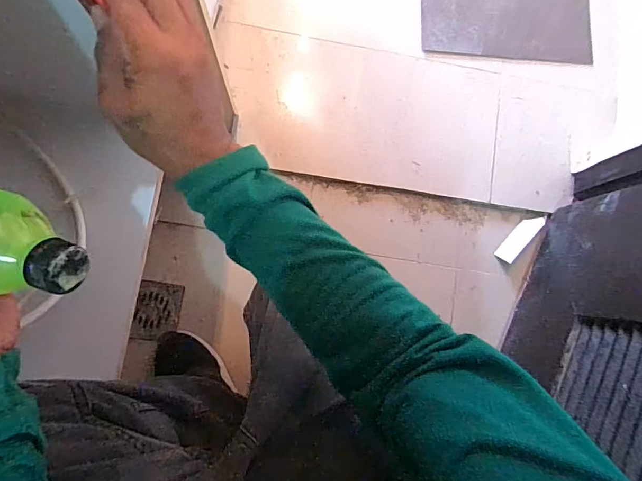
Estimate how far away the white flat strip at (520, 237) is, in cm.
80.8
